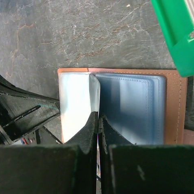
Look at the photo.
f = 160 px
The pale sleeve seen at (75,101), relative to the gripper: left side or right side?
Left.
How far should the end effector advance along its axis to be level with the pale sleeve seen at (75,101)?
4.0 centimetres.
